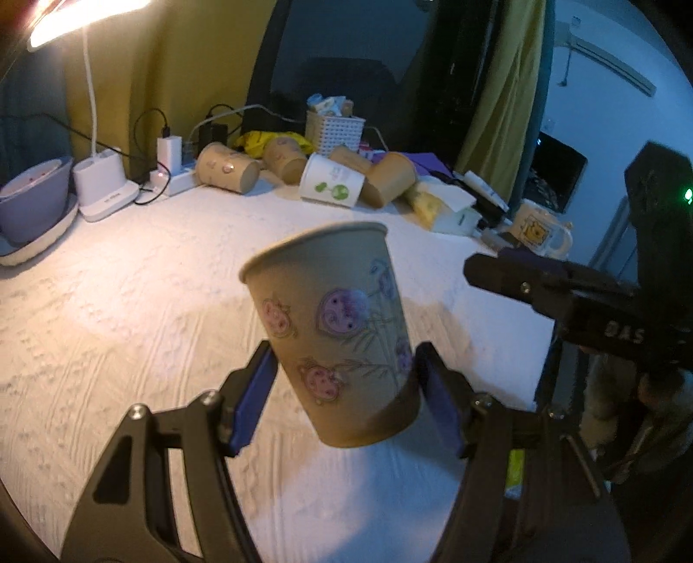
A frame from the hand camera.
Say the depth of the white basket. (Unit: cm) Return JSON.
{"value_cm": 45.8}
need width of the kraft-paper cup at (323, 290)
(Unit: cm) Return JSON.
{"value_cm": 5.4}
Along the viewing direction, how far away is the mug at (535, 227)? (Unit: cm) Return JSON.
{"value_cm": 39.5}
please estimate depth for the kraft-paper cup at (323, 290)
(Unit: cm) Return JSON.
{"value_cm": 9.1}
